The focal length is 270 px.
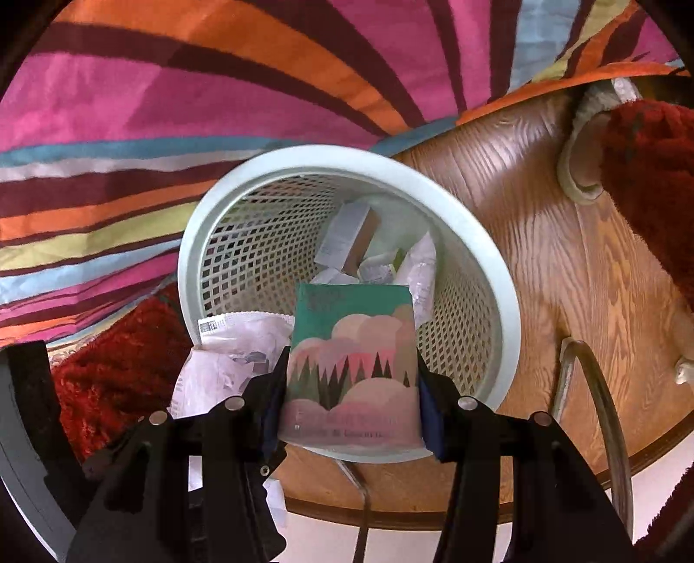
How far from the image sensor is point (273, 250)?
0.271m

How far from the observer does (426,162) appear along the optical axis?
302mm

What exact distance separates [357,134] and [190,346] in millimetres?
300

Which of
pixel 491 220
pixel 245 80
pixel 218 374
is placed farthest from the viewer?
pixel 491 220

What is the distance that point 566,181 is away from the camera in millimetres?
229

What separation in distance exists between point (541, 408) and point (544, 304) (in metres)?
0.225

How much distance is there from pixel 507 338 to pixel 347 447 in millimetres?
97

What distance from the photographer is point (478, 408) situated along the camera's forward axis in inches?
2.80

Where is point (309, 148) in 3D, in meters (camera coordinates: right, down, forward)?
(-0.020, -0.066, 0.114)

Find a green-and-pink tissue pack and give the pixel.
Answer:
(353, 347)

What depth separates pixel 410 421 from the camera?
0.275 feet

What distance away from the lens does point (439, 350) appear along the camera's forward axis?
240mm

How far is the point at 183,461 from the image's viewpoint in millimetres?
55

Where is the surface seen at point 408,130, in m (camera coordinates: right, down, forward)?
(0.044, -0.118, 0.174)

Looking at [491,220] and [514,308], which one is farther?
[491,220]

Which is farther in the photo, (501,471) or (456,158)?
(501,471)

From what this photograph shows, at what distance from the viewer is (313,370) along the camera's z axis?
3.65 inches

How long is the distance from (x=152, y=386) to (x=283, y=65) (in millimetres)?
313
